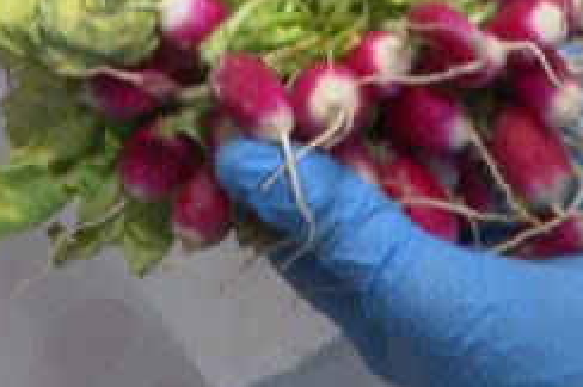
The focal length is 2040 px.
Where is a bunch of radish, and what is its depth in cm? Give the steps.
Pixel: (381, 103)
Edges: (89, 103), (581, 94)
Size in pixels = √((581 - 89)² + (103 - 94)²) = 492 px
True size ≈ 17.0 cm
Distance from the camera = focal length × true size / size in pixels = 2040 × 17.0 / 492 = 70.5 cm
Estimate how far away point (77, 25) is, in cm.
68.6
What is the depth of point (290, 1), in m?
0.712
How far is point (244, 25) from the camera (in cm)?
69.9
